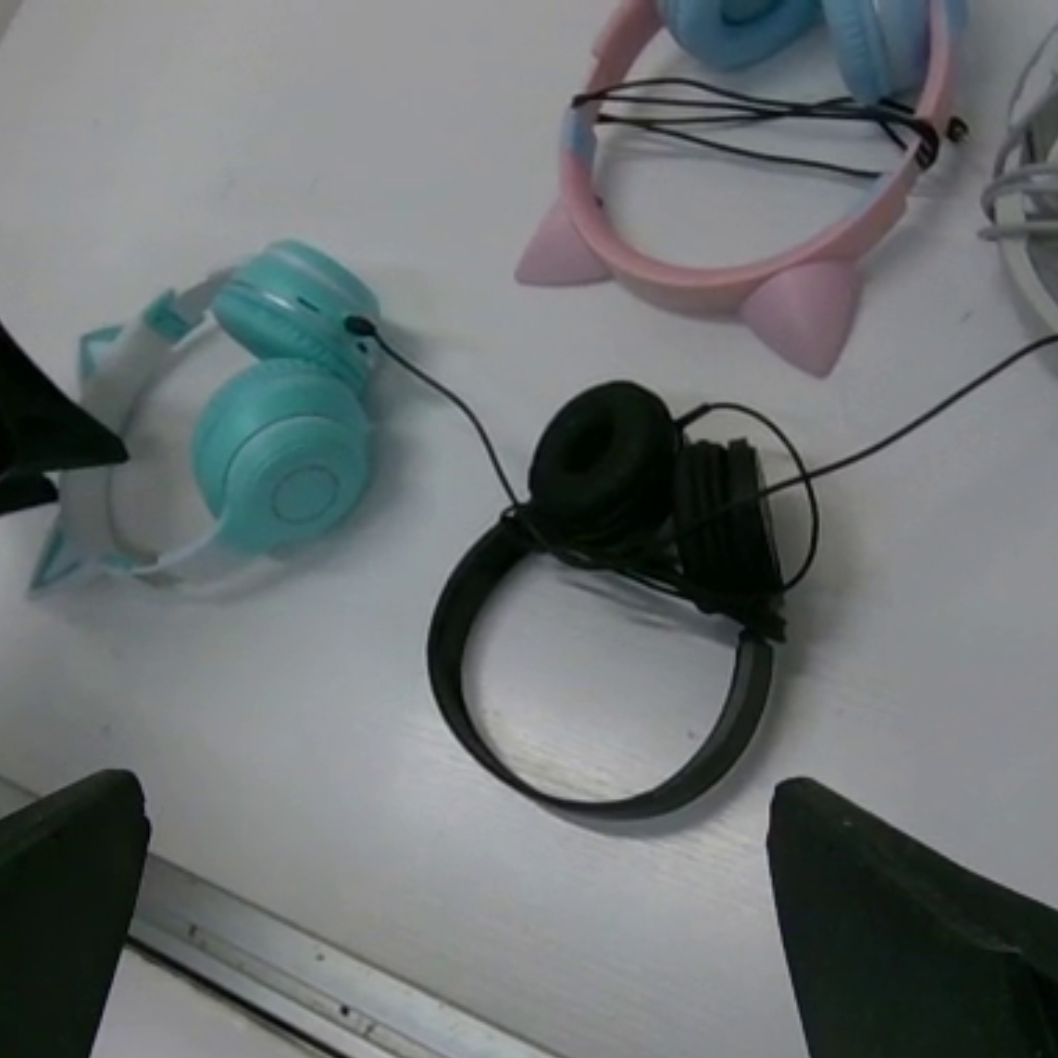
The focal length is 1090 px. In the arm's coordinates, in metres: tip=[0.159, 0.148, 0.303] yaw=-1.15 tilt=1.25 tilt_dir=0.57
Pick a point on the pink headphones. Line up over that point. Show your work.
Pink headphones: at (792, 298)
Going straight down, the gripper lands at: (803, 962)
Gap right in the image ≈ 0.023 m
Gap up in the image ≈ 0.269 m
Image right, in the arm's axes = (cos(yaw), sin(yaw)) = (cos(-1.15), sin(-1.15)) = (0.408, -0.913)
Image up, in the arm's axes = (-sin(yaw), cos(yaw)) = (0.913, 0.408)
Move = gap right · image right + gap up · image up = 0.023 · (0.408, -0.913) + 0.269 · (0.913, 0.408) = (0.255, 0.089) m
Goal = tip + move = (0.159, 0.148) + (0.255, 0.089) = (0.414, 0.237) m
Length of the move = √(0.255² + 0.089²) = 0.270 m
Lined up to begin with (within 0.02 m)? 0.270 ≥ 0.02, so no
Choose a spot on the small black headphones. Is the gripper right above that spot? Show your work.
Small black headphones: at (640, 501)
Going straight down, the gripper lands at: (803, 962)
Gap right in the image ≈ -0.041 m
Gap up in the image ≈ 0.174 m
Image right, in the arm's axes = (cos(yaw), sin(yaw)) = (cos(-1.15), sin(-1.15)) = (0.408, -0.913)
Image up, in the arm's axes = (-sin(yaw), cos(yaw)) = (0.913, 0.408)
Move = gap right · image right + gap up · image up = -0.041 · (0.408, -0.913) + 0.174 · (0.913, 0.408) = (0.142, 0.108) m
Goal = tip + move = (0.159, 0.148) + (0.142, 0.108) = (0.301, 0.256) m
Length of the move = √(0.142² + 0.108²) = 0.178 m
Lined up (within 0.02 m)? 0.178 ≥ 0.02, so no
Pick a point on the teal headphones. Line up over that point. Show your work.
Teal headphones: at (281, 442)
Going straight down, the gripper lands at: (803, 962)
Gap right in the image ≈ -0.193 m
Gap up in the image ≈ 0.221 m
Image right, in the arm's axes = (cos(yaw), sin(yaw)) = (cos(-1.15), sin(-1.15)) = (0.408, -0.913)
Image up, in the arm's axes = (-sin(yaw), cos(yaw)) = (0.913, 0.408)
Move = gap right · image right + gap up · image up = -0.193 · (0.408, -0.913) + 0.221 · (0.913, 0.408) = (0.123, 0.266) m
Goal = tip + move = (0.159, 0.148) + (0.123, 0.266) = (0.282, 0.414) m
Length of the move = √(0.123² + 0.266²) = 0.293 m
Lined up to begin with (within 0.02 m)? 0.293 ≥ 0.02, so no
